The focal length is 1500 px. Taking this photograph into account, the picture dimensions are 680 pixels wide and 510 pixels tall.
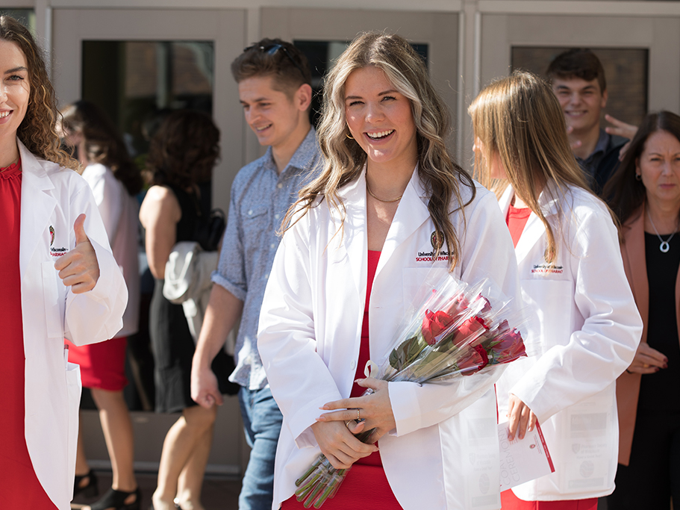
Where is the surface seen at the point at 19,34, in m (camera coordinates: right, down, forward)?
(-1.10, -0.75, 5.16)

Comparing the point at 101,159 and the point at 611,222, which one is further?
the point at 101,159

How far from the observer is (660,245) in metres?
6.80

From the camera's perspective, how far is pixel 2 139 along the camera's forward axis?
513cm

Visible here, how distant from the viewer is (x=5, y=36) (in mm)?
5066

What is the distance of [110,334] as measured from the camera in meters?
5.28

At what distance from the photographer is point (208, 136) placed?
9235mm

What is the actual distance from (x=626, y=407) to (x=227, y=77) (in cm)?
444

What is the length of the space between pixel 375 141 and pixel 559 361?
1.07 metres

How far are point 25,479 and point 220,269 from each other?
7.36 ft

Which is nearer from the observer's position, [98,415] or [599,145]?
[599,145]

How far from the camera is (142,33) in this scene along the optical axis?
1004 cm

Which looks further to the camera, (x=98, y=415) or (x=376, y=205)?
(x=98, y=415)

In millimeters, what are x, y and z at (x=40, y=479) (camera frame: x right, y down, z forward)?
(-952, 714, 4791)

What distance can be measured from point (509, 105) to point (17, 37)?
6.12 ft

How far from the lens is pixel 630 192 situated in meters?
7.05

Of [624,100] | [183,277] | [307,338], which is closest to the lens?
[307,338]

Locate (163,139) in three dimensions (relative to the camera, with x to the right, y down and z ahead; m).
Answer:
(-1.06, -0.70, 9.05)

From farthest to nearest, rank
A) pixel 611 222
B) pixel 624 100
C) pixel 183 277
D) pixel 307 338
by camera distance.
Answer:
pixel 624 100 → pixel 183 277 → pixel 611 222 → pixel 307 338

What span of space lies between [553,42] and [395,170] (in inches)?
205

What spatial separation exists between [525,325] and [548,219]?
1330 mm

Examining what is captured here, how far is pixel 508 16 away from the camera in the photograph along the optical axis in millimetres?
9833

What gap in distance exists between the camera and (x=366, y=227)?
15.3 feet
